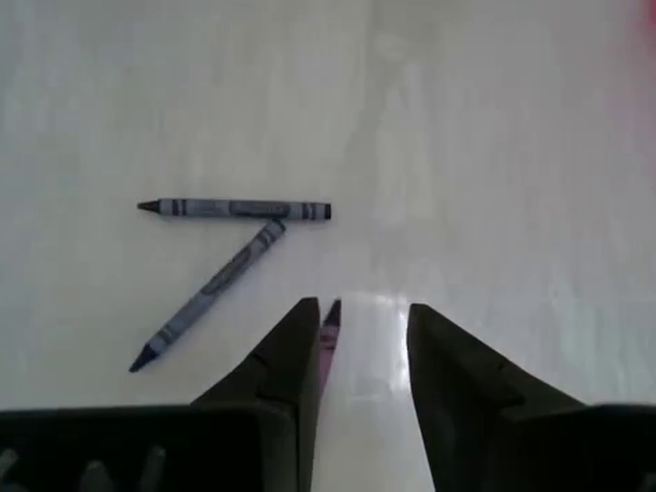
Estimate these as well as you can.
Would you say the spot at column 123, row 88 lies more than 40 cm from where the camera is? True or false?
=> false
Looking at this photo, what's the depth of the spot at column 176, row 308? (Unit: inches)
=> roughly 7.8 in
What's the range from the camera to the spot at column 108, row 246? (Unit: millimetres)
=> roughly 203 mm
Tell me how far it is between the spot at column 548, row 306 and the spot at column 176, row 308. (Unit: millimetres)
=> roughly 181 mm
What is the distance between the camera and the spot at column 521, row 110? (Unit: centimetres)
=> roughly 25.8 cm
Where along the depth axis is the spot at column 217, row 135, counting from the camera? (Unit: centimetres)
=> roughly 22.6 cm
